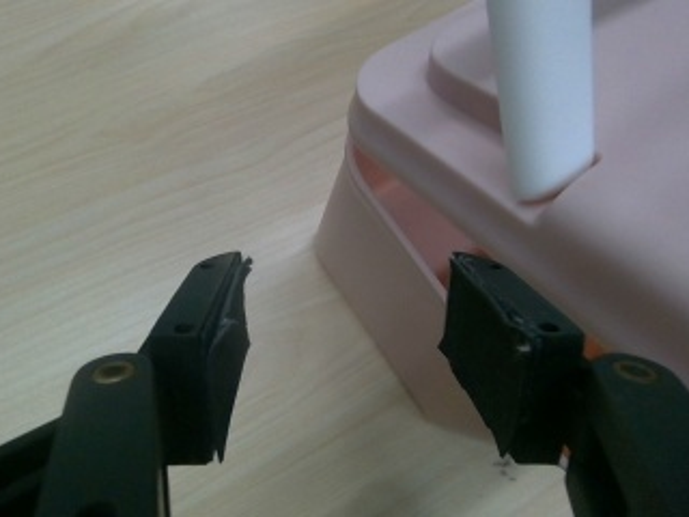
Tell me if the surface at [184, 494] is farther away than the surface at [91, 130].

nope

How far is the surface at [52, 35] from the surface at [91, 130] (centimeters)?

~7.5 cm

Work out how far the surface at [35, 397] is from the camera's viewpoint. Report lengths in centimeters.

~23.6 cm

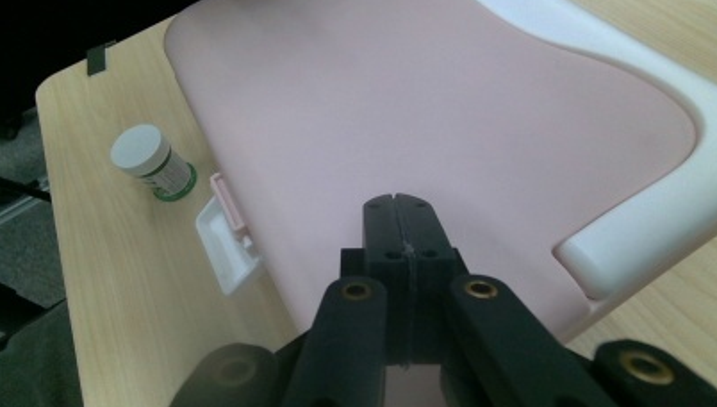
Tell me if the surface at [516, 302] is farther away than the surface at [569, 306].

nope

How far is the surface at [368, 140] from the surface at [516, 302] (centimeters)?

~8.3 cm

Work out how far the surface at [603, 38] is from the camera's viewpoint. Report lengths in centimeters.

~12.8 cm

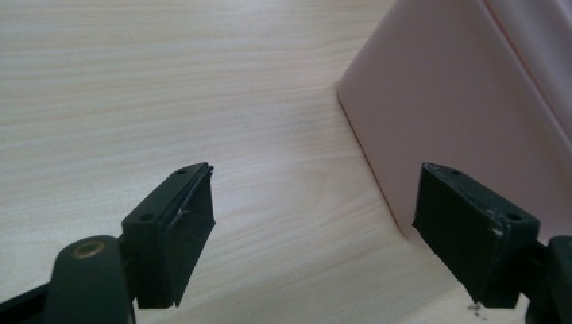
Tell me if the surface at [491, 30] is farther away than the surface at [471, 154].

nope

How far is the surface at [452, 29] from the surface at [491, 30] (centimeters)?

~2.0 cm

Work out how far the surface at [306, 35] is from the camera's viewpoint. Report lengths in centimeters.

~25.3 cm

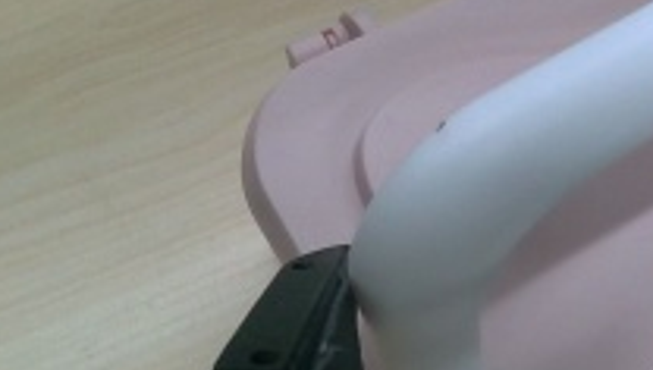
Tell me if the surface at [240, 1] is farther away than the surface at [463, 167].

yep

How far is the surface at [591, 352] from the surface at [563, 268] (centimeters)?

~1.8 cm

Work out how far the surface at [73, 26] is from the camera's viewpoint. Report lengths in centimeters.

~31.5 cm

